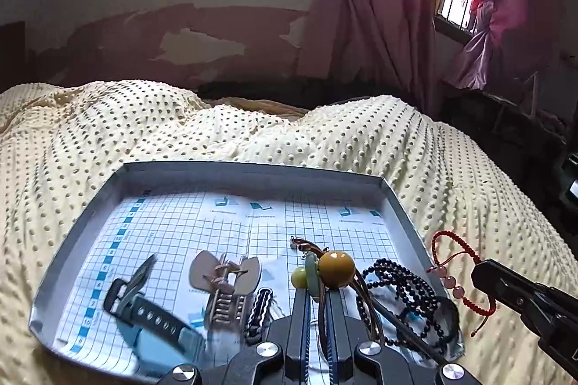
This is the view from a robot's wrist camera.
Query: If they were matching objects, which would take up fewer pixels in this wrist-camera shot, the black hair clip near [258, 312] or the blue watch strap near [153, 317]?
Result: The black hair clip.
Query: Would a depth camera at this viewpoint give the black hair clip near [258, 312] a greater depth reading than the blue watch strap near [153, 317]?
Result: Yes.
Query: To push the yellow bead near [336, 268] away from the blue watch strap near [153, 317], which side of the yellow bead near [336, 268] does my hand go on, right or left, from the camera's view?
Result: Left.
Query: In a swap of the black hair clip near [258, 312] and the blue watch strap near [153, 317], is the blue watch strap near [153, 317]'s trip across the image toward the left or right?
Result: Right.
